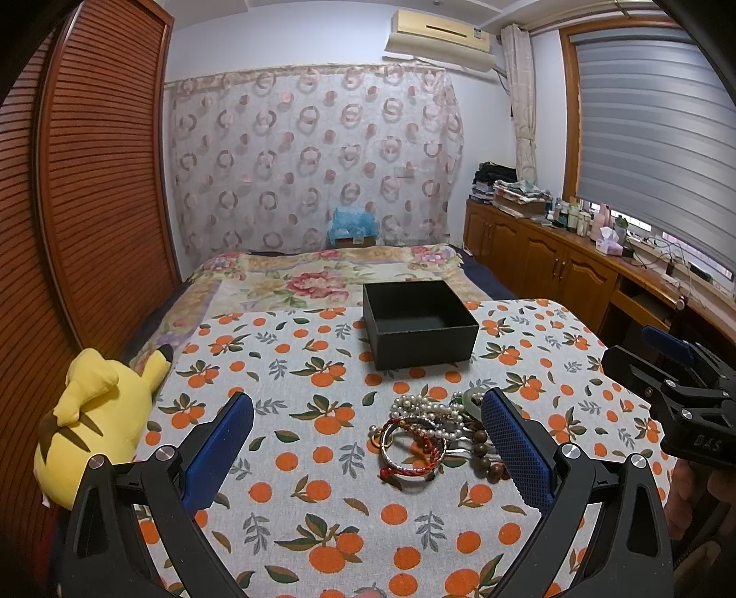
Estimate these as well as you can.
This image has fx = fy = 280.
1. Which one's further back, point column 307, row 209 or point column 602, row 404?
Point column 307, row 209, I'd say.
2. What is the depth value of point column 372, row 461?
I'd estimate 0.24 metres.
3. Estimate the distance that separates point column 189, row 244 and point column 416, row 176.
Looks like 1.92 metres.
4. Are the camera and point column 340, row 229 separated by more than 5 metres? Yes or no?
No.
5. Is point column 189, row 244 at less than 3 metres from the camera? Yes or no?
Yes.
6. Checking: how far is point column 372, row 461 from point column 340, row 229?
My estimate is 2.03 metres.
